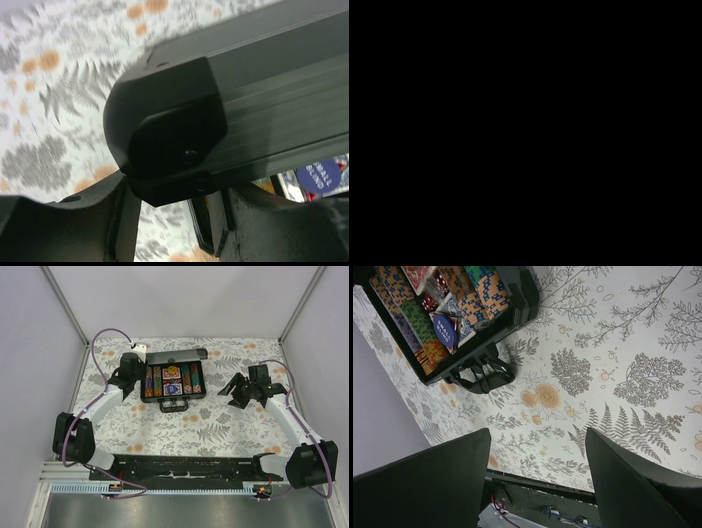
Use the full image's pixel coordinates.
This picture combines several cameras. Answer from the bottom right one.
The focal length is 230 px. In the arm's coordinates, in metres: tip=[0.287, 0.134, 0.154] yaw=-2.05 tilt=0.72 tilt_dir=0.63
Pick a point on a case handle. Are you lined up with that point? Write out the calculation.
Case handle: pixel (482, 376)
Where the gripper would land if it went straight down: (620, 363)
Gap right in the picture ≈ -0.208 m
Gap up in the picture ≈ -0.068 m
Picture right, in the arm's axes = (cos(yaw), sin(yaw)) = (cos(-2.05), sin(-2.05)) = (-0.461, -0.887)
Picture up, in the arm's axes = (-sin(yaw), cos(yaw)) = (0.887, -0.461)
Move = gap right * picture right + gap up * picture up = -0.208 * (-0.461, -0.887) + (-0.068) * (0.887, -0.461) = (0.036, 0.216) m
New position = tip + move = (0.287, 0.134) + (0.036, 0.216) = (0.323, 0.350) m
Distance to move = sqrt(0.036^2 + 0.216^2) = 0.219 m
Lined up (within 0.02 m)? 0.219 >= 0.02, so no
